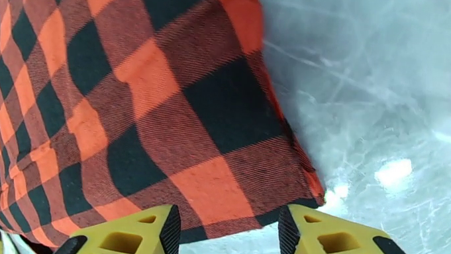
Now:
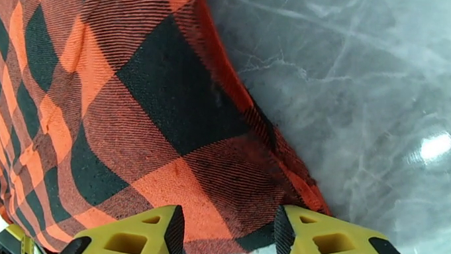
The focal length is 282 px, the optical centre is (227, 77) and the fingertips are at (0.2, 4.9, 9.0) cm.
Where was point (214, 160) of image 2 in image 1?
[248, 158]
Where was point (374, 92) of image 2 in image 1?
[355, 113]
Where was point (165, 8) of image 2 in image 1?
[237, 50]
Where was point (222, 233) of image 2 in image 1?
[245, 212]
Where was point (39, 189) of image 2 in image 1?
[49, 184]
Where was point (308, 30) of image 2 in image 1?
[319, 74]
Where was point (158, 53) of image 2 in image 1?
[227, 80]
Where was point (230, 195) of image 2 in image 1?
[257, 183]
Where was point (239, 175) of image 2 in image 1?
[266, 169]
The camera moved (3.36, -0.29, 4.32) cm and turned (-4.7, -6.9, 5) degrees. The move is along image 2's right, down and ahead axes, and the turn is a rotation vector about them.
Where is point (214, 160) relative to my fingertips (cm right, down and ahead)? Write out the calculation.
Match in image 1: (248, 158)
Lens distortion: small
Corrected for the turn = (248, 158) rotated by (4.7, 6.9, -5) degrees = (288, 131)
Shift in x = 288 - 214 = 74 px
Pixels from centre = 288 - 227 = 61 px
Depth = (focal length × move right - pixels from centre × move ahead) / shift = (282 × 3.36 - 61 × 4.32) / 74 = (947.52 - 263.52) / 74 = 684 / 74 = 9.2 cm
Right of the camera = (x - centre x) × depth / focal length = (214 - 227) × 9.2 / 282 = -0.4 cm
Down from the camera = (y - centre y) × depth / focal length = (160 - 77) × 9.2 / 282 = 2.7 cm
Offset = (right, down, depth) - fingertips = (-0.4, 2.7, 9.2) - (0.2, 4.9, 9.0) = (-0.6, -2.2, 0.2) cm
If I closed now, would that point be between the fingertips? maybe
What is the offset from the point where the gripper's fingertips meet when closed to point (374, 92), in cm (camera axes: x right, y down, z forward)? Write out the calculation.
Match in image 1: (355, 113)
Lens distortion: too large to triangulate
Depth by eye ≈ 7.0 cm
Right of the camera ≈ 4.1 cm
Down from the camera ≈ 0.4 cm
Offset = (right, down, depth) - fingertips = (4.1, 0.4, 7.0) - (0.2, 4.9, 9.0) = (3.9, -4.5, -2.0) cm
If I closed now, would that point be between the fingertips? no
